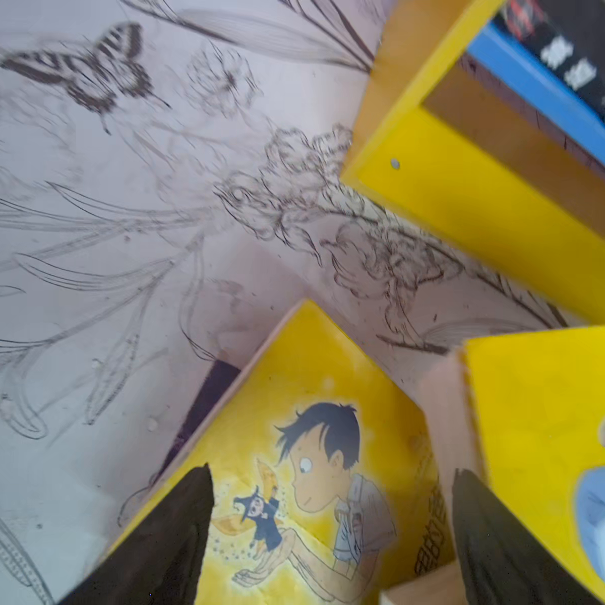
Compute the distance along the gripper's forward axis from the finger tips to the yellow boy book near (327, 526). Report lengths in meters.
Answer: 0.045 meters
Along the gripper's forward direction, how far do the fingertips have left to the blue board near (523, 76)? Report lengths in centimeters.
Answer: 14.7 centimeters
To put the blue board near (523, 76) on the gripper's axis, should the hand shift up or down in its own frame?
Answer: up
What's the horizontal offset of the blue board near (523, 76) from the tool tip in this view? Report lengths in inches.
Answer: right 4.1 inches
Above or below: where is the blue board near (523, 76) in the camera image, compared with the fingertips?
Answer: above
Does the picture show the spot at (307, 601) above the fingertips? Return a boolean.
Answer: false
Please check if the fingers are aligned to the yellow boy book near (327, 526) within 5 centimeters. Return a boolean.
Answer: false
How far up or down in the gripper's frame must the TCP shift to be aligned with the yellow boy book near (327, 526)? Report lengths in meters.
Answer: down 0.090 meters
